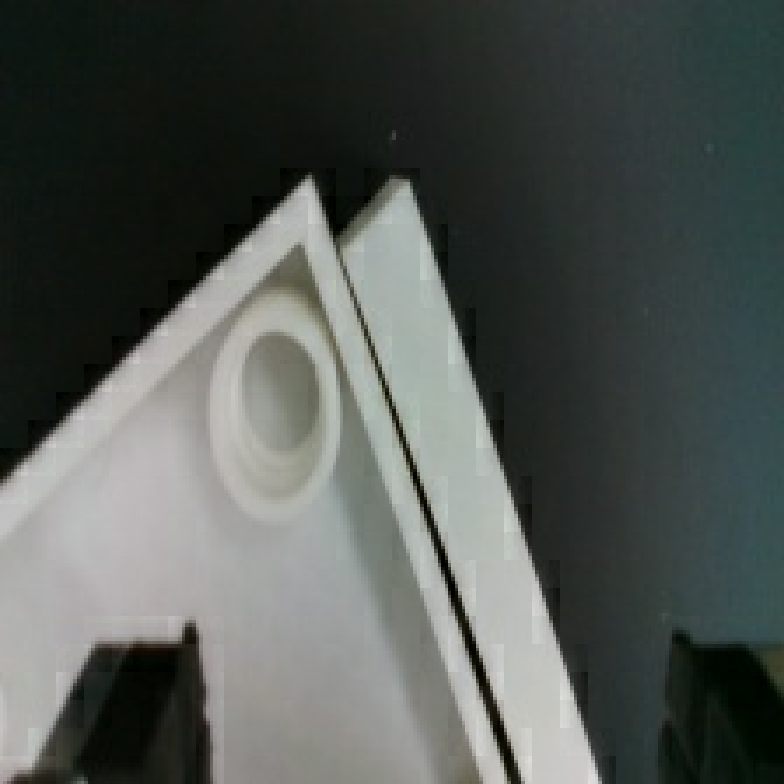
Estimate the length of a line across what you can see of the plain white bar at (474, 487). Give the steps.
True size ≈ 2.3 cm
Opposite edges: (427, 503), (506, 477)
Size in pixels = √((506 - 427)² + (503 - 477)²) = 83 px
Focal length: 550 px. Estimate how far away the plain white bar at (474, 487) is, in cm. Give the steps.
Distance from the camera = focal length · true size / size in pixels = 550 · 2.3 / 83 = 15.2 cm
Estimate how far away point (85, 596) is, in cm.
16.6
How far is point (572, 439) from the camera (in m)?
0.187
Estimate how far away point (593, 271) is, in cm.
18.1
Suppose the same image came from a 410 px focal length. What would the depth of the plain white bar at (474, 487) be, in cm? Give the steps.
Distance from the camera = focal length · true size / size in pixels = 410 · 2.3 / 83 = 11.4 cm
